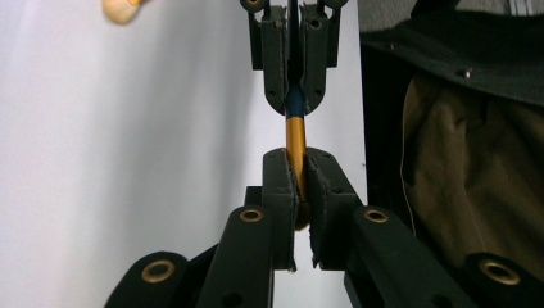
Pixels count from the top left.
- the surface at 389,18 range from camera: 0.935 meters.
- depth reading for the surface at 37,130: 0.199 meters.
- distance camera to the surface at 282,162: 0.091 meters.
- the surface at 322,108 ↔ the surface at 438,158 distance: 0.134 meters.
